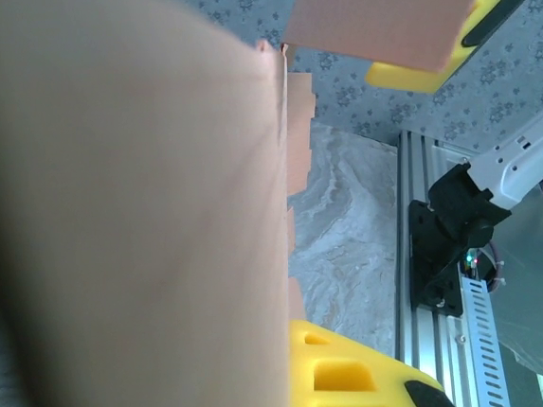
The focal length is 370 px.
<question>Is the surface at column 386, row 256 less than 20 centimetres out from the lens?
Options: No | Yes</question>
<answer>No</answer>
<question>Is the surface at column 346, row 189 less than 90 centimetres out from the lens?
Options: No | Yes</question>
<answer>Yes</answer>
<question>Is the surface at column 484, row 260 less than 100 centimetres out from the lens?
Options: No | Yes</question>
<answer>Yes</answer>
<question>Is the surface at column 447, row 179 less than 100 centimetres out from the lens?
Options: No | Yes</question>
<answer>Yes</answer>
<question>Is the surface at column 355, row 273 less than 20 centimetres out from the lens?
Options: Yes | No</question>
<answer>No</answer>
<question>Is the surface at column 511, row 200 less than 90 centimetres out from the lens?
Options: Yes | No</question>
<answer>Yes</answer>
